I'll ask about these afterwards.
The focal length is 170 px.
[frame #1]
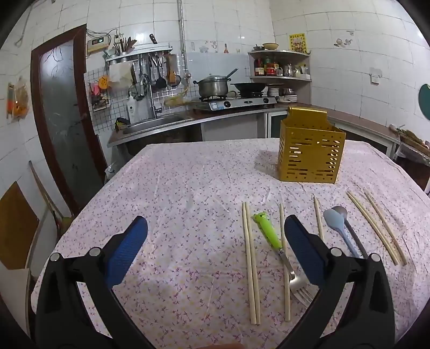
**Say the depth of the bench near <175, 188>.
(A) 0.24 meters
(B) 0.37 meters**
(B) 0.37 meters

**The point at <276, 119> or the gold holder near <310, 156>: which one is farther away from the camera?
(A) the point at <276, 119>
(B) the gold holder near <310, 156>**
(A) the point at <276, 119>

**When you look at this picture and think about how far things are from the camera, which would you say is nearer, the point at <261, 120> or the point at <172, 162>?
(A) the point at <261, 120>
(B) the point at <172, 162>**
(B) the point at <172, 162>

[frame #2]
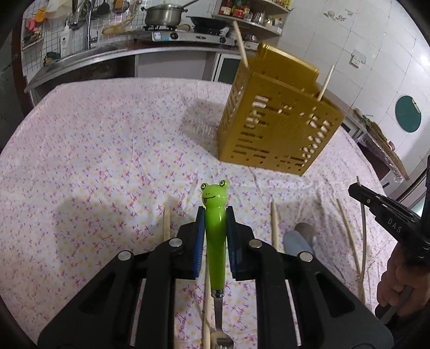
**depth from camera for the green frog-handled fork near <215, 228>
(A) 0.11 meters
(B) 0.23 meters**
(A) 0.11 meters

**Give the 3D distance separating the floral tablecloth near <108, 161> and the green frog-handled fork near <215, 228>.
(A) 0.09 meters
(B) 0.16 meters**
(B) 0.16 meters

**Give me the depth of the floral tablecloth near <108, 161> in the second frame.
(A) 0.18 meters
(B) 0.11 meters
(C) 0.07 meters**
(A) 0.18 meters

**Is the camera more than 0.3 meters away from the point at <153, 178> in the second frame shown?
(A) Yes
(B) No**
(B) No

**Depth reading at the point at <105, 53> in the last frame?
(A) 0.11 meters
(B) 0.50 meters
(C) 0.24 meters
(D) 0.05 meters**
(B) 0.50 meters

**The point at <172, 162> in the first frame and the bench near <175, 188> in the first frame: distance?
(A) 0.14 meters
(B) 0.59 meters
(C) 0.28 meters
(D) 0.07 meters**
(A) 0.14 meters

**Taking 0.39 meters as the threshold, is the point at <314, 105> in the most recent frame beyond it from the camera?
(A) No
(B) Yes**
(A) No

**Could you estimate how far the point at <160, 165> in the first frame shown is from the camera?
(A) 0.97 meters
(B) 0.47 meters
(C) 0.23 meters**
(B) 0.47 meters

